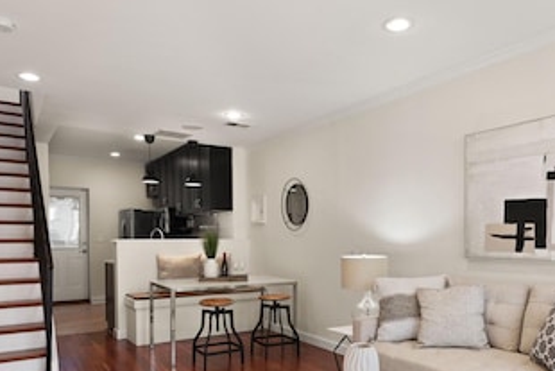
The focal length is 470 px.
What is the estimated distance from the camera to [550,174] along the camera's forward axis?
2.84 m

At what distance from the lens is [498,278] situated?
3.13 m

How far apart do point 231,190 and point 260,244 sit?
859 millimetres

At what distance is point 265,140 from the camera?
6342 mm

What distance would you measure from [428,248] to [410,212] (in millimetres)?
368

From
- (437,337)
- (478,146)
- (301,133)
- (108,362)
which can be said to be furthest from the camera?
(301,133)

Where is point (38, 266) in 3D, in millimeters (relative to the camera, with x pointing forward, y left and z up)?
(5083, 2377, -864)

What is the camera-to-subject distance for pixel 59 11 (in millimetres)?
3077

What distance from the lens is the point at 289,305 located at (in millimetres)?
5523

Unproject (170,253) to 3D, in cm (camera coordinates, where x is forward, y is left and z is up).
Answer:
(623, 132, -92)

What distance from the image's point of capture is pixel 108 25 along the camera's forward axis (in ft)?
10.6

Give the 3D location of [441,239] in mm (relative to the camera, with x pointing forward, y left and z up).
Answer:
(3639, -1325, -441)

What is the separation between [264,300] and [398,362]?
2.45 meters

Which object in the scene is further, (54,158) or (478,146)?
(54,158)

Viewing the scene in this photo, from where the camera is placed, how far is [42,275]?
4.39 metres

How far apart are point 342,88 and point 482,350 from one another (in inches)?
97.8

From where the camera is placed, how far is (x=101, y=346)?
5.31 meters

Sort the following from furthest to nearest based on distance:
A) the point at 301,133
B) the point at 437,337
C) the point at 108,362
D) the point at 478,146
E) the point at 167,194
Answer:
the point at 167,194 → the point at 301,133 → the point at 108,362 → the point at 478,146 → the point at 437,337

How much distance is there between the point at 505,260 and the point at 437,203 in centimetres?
78

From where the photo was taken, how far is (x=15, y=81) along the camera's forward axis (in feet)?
14.3

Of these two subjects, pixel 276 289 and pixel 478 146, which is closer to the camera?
pixel 478 146

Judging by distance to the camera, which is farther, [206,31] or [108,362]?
[108,362]

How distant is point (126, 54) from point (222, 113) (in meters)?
1.58
